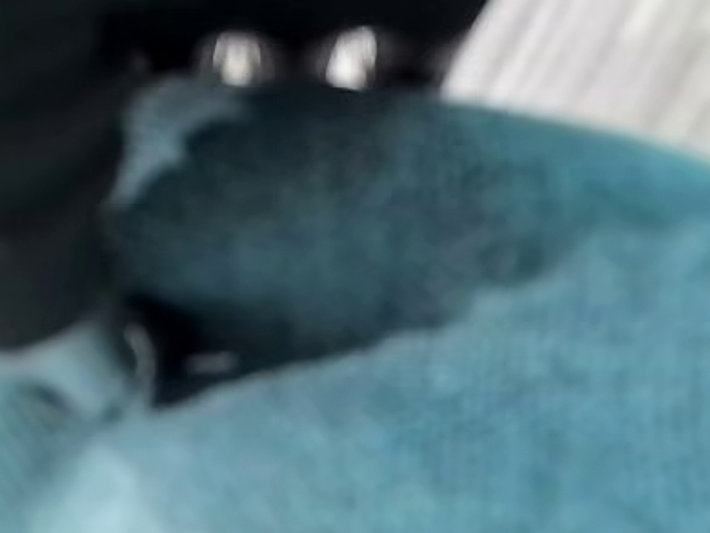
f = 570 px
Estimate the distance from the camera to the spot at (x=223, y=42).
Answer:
Estimated at 8.7 centimetres.
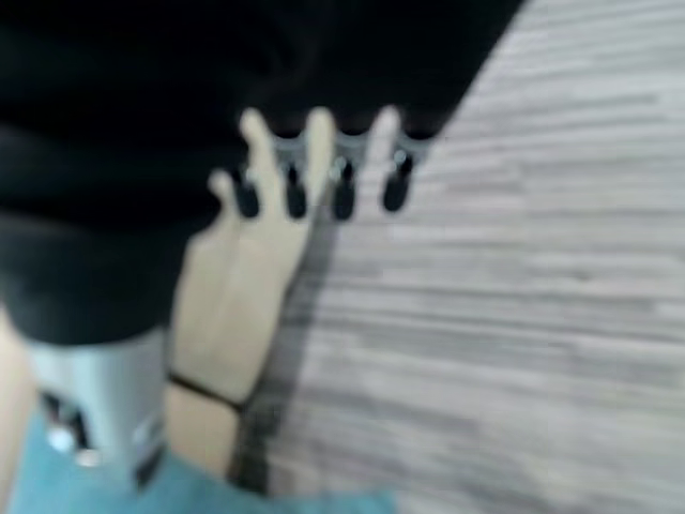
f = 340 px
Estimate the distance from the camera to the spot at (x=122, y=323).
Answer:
Estimated at 8.1 centimetres.
